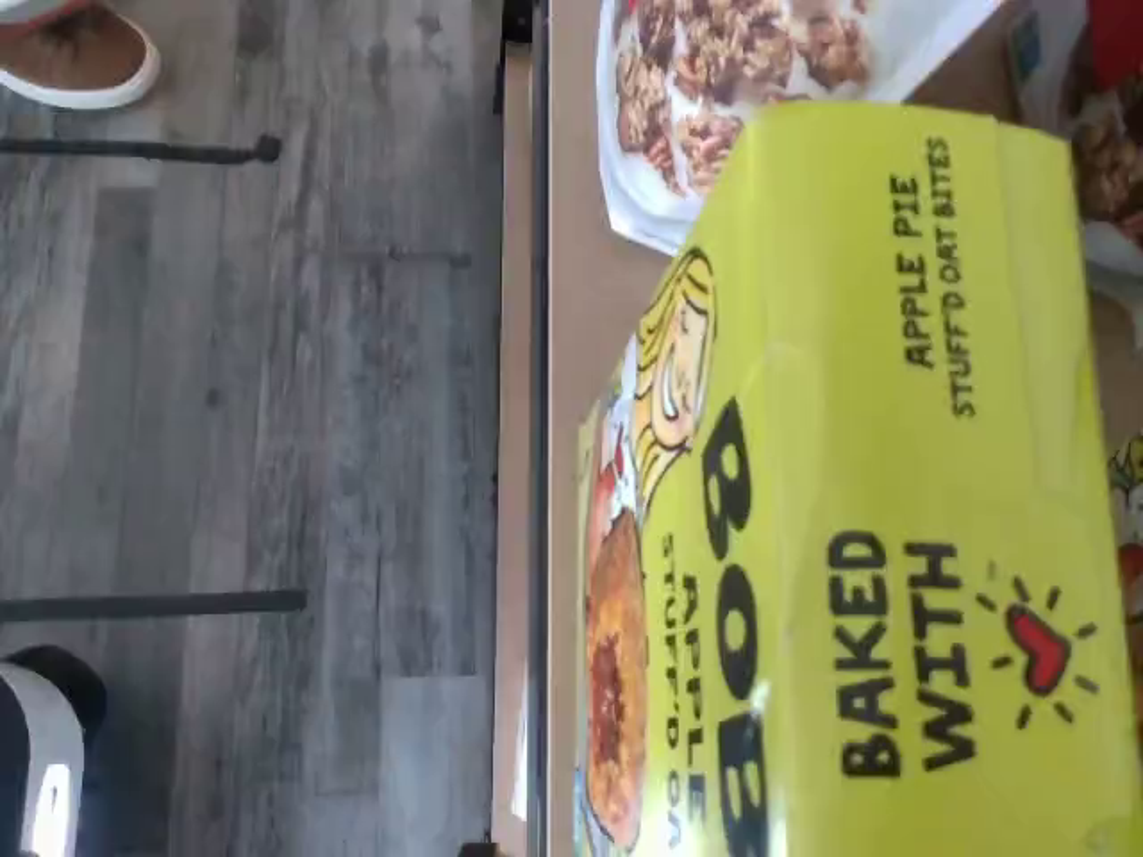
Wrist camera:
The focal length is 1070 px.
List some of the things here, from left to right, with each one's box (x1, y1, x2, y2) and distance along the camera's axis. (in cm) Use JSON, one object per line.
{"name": "brown shoe", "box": [0, 4, 161, 111], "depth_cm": 106.3}
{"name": "yellow snack box", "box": [577, 104, 1143, 857], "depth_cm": 13.1}
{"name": "white pecan bag", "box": [597, 0, 1002, 254], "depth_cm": 25.5}

